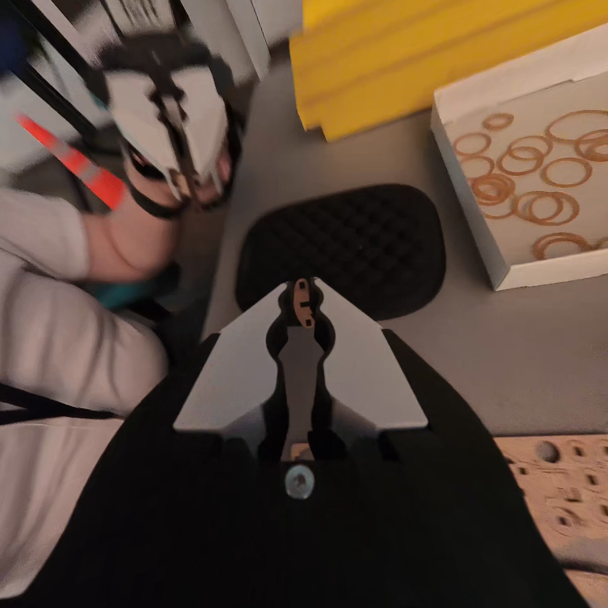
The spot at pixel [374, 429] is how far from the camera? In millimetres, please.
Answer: 63 millimetres.
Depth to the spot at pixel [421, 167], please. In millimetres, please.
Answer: 239 millimetres.
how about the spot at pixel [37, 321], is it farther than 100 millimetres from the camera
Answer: Yes.
